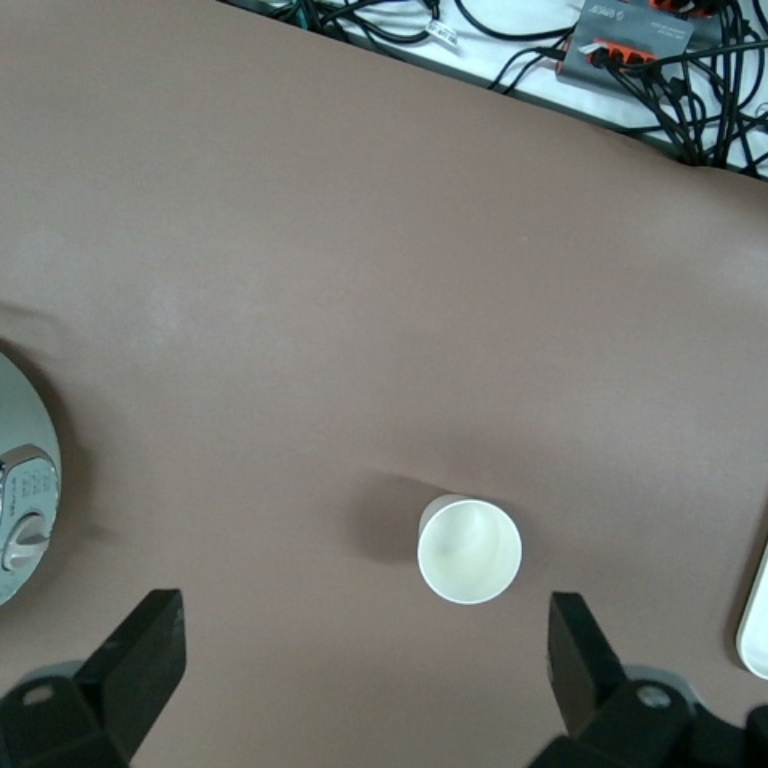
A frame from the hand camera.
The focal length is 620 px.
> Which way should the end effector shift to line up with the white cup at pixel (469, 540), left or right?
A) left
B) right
B
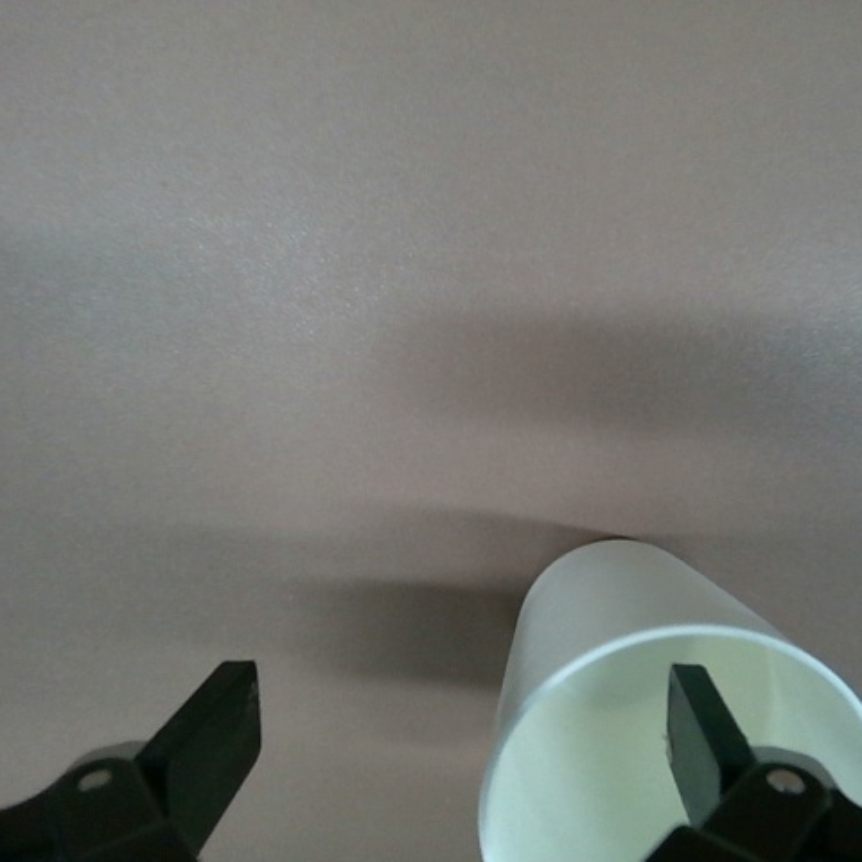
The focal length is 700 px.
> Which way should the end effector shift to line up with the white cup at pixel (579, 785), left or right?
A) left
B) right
B
